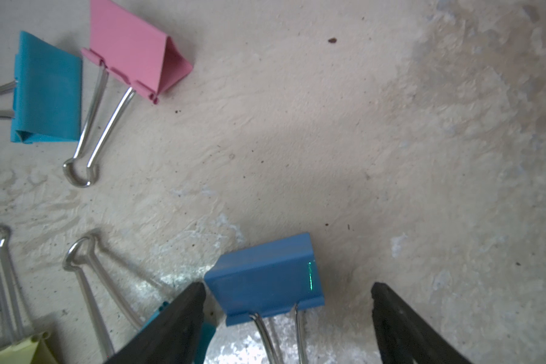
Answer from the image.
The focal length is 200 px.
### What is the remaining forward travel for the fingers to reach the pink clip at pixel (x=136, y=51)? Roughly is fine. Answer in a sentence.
Counting only the direction the gripper points, the pink clip at pixel (x=136, y=51) is ahead of the jaw tips by 6cm.

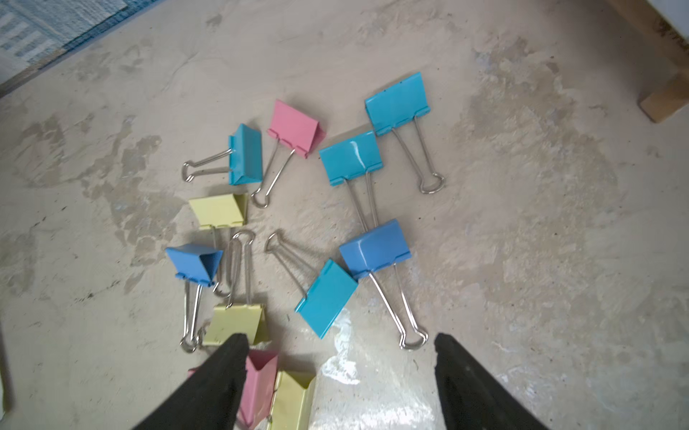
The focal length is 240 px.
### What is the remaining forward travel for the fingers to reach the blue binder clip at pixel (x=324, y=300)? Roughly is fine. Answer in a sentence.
Counting only the direction the gripper points, the blue binder clip at pixel (x=324, y=300) is ahead of the jaw tips by 9cm.

